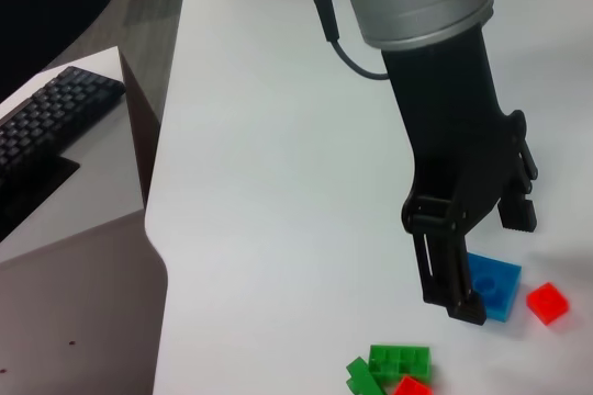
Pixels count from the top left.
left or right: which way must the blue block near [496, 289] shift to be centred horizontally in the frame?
left
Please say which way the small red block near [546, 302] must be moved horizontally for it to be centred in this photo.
left
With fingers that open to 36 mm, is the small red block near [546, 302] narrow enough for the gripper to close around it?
yes
